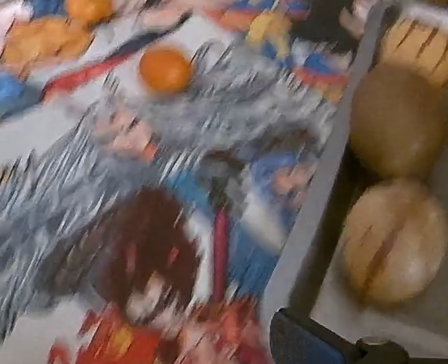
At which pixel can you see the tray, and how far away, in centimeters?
(309, 248), 21.6 centimeters

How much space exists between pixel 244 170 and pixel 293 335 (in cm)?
14.6

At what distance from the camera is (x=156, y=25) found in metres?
0.353

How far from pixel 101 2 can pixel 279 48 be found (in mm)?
140

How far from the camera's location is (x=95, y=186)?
24.8 cm

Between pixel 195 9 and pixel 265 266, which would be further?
pixel 195 9

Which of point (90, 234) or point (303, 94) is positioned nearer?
point (90, 234)

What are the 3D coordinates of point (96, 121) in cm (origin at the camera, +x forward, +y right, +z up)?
(28.6, -7.6, 3.7)

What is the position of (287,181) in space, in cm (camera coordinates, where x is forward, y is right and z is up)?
(24.9, 3.2, 0.1)

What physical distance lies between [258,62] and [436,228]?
17.0 cm

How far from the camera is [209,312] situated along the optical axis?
0.680ft

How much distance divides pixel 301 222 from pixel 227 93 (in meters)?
0.109

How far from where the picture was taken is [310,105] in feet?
0.952

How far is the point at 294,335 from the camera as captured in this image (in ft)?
0.371

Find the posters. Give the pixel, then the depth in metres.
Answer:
(107, 202), 0.240 metres

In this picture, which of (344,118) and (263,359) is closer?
(263,359)

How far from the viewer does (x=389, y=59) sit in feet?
0.888

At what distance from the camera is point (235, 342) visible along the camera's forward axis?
0.200m

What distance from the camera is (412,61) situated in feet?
0.853
